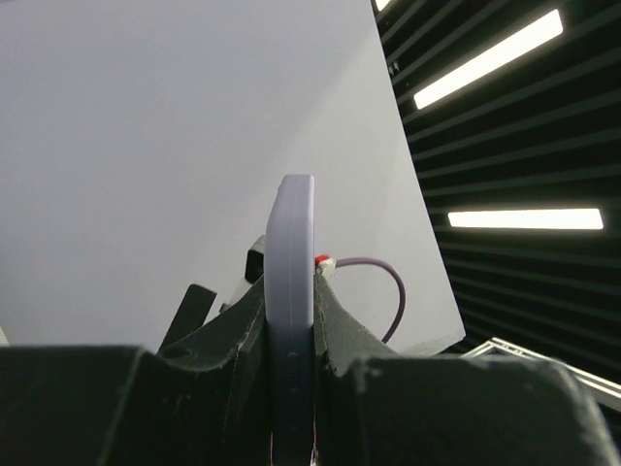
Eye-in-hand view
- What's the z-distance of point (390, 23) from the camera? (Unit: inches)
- About 107.8 inches
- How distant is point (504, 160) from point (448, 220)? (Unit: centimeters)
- About 76.5 centimeters
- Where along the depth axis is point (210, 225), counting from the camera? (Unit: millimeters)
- About 817 millimeters
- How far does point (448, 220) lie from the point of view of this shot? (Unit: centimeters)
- About 290.3 centimeters
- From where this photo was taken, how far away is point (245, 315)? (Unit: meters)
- About 0.099 meters
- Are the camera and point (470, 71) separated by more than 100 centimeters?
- Yes
